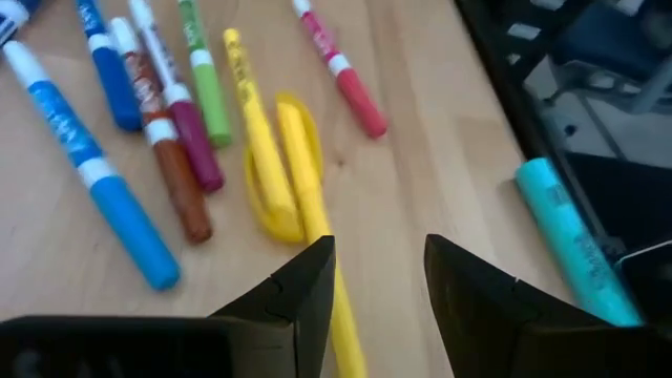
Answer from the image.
Is it pixel (500, 225) or the long yellow marker at (305, 173) that's farther from the camera?

pixel (500, 225)

State how much farther from the camera pixel (364, 21) is than pixel (245, 248). Report lengths in cm. Spell it out.

twelve centimetres

Could you work out the distance between pixel (247, 253) and the long yellow marker at (305, 173)? Report lengths in cm. Spell it out.

four centimetres

How far away does pixel (255, 202) sit from the point where this was shot? Report lengths in cm. Spell it out.

fifteen centimetres

Now determine: pixel (341, 85) or pixel (348, 25), which is farther from the camera?

pixel (348, 25)

